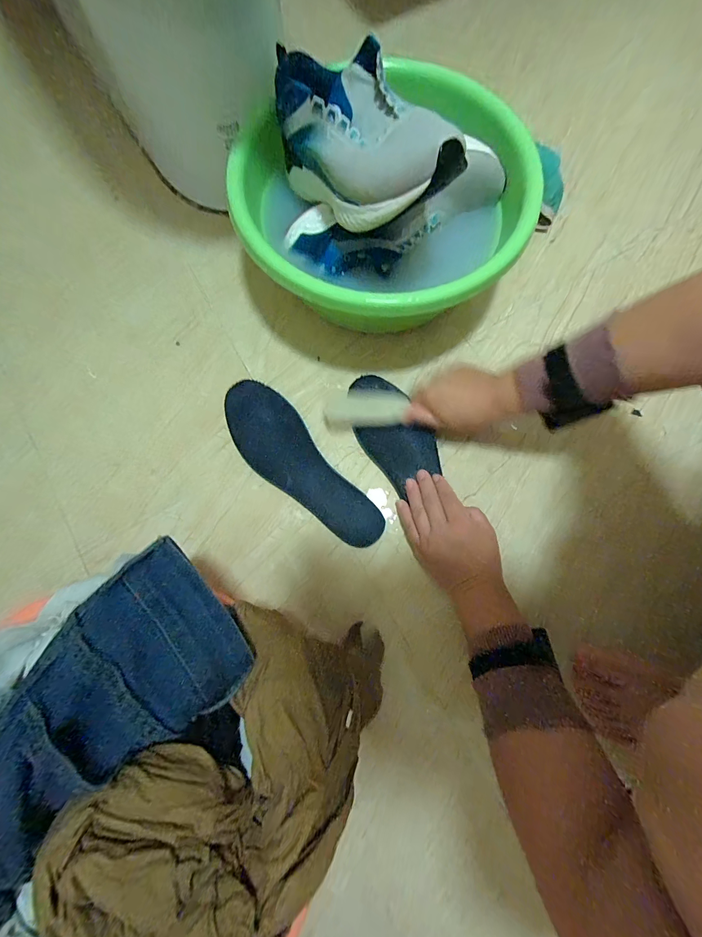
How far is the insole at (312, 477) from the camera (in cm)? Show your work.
Edge pixels: (230, 387), (366, 548)
Actual span ≈ 28.4 cm
Span in pixels = √((366 - 230)² + (548 - 387)²) = 211 px
Focal length ≈ 350 px
Distance = focal length × actual span / span in pixels = 350 × 28.4 / 211 = 47.1 cm
